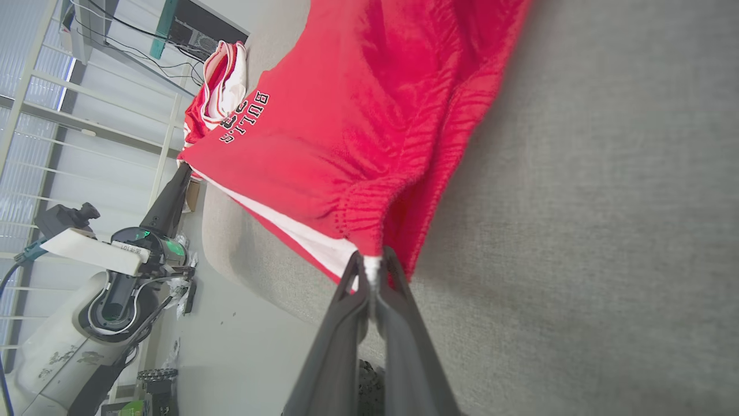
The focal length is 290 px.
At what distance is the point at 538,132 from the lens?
111mm

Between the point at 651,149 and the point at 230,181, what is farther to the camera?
the point at 230,181

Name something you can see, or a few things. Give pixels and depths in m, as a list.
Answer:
- garment [358, 115]: 0.155 m

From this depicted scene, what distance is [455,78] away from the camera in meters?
0.127

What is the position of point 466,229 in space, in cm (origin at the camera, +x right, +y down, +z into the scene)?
(4.4, 1.0, 12.8)

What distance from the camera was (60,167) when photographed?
169.8 centimetres

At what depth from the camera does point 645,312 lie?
8.4 cm

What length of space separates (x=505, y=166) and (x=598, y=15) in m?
0.063

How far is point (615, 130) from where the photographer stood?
0.094m

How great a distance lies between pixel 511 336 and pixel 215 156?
239mm

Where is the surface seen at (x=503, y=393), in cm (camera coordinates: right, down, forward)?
(5.3, 7.3, 11.1)

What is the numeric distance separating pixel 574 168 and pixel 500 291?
0.178ft

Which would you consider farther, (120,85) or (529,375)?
(120,85)

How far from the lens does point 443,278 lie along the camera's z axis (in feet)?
0.441

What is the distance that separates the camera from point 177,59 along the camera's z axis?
126.1 cm

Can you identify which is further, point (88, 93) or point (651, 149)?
point (88, 93)

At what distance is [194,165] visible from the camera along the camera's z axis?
0.799 feet

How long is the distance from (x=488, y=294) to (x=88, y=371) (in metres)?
0.337
